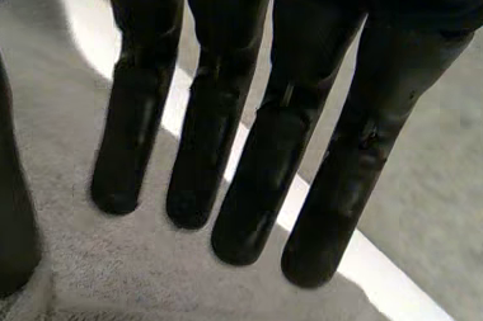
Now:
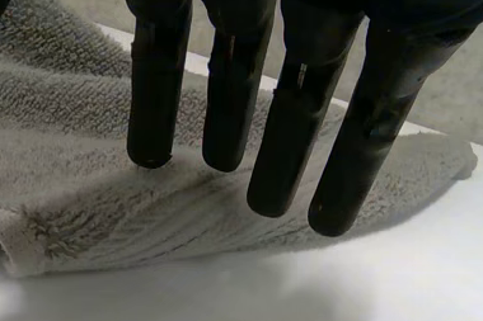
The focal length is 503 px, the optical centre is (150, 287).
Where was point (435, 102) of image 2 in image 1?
[474, 300]
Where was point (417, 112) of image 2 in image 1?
[453, 301]
